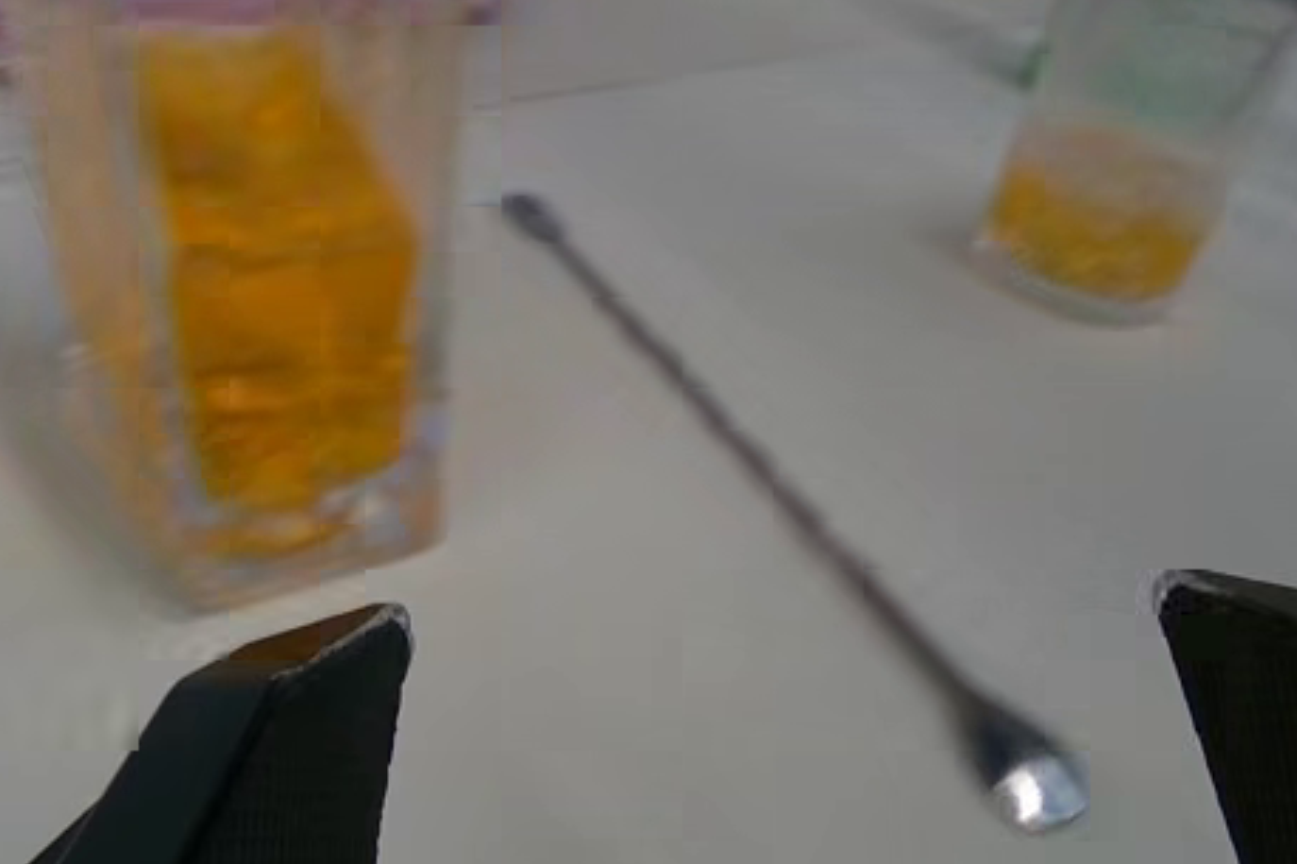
> the yellow-orange liquid at 290,233 broader than 0.07m
Yes or no?
no
> How much distance separates the camera from the yellow-orange liquid at 290,233? [meters]
~0.173m
